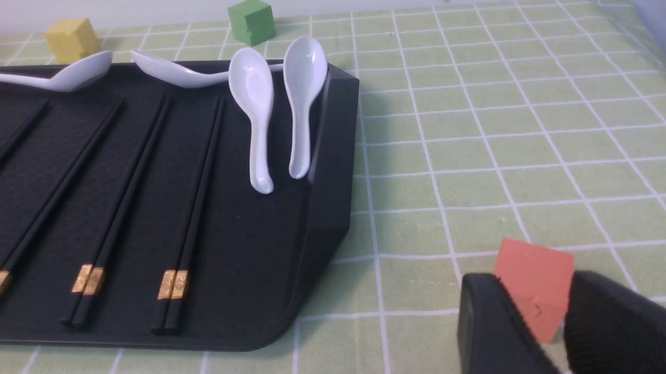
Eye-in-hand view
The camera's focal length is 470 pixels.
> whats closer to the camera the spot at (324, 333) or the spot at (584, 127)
the spot at (324, 333)
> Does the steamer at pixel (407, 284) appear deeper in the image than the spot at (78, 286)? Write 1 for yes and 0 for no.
This photo doesn't show any steamer.
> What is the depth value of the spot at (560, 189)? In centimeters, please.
around 35.1 centimetres
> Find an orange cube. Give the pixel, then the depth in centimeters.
(536, 269), 25.4 centimetres
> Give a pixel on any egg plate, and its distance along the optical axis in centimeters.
I can't see the egg plate here.
